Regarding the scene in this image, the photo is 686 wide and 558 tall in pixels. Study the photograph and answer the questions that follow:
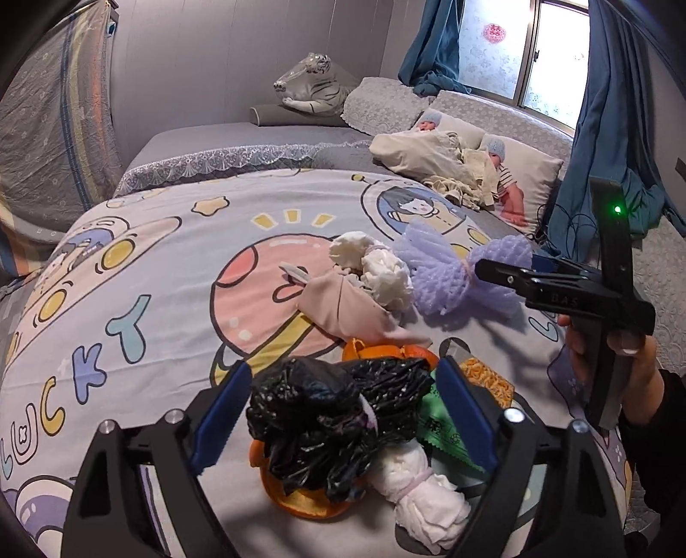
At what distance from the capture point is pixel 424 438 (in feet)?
0.431

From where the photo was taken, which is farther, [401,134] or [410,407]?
[401,134]

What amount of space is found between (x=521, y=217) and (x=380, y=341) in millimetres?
955

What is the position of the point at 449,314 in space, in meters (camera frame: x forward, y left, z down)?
(0.237, -0.101, 0.021)

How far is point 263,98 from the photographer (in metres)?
1.567

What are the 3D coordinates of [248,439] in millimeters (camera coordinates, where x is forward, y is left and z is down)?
(133, 57, 88)

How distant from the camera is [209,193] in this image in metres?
0.332

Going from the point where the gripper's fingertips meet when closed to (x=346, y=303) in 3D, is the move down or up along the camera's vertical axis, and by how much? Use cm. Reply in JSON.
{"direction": "up", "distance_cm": 2.7}

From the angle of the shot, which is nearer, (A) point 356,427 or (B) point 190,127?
(A) point 356,427

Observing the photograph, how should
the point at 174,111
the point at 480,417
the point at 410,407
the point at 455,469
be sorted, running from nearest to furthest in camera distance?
the point at 480,417 → the point at 410,407 → the point at 455,469 → the point at 174,111

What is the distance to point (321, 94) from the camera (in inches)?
61.44

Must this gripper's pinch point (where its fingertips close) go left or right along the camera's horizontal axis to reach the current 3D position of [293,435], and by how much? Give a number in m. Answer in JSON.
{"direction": "left", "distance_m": 0.018}

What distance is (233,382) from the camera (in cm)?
9.0

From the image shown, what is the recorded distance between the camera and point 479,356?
7.99 inches

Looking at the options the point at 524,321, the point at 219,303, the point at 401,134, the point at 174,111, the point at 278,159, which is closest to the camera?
the point at 219,303

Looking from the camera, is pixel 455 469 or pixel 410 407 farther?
pixel 455 469

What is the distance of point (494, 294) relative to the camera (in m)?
0.221

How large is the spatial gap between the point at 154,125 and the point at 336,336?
7.029 ft

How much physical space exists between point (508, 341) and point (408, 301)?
11.4 cm

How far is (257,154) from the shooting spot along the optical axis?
3.369ft

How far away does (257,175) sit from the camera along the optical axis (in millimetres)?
409

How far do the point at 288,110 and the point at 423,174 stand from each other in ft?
4.179

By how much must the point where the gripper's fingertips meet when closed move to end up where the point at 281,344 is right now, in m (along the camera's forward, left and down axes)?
(0.056, 0.045, 0.004)

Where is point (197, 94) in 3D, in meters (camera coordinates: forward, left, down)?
(1.284, 1.065, -1.431)

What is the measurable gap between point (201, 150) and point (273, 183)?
3.002 ft

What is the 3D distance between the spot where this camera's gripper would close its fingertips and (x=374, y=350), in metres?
0.038

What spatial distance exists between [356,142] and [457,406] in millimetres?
1492
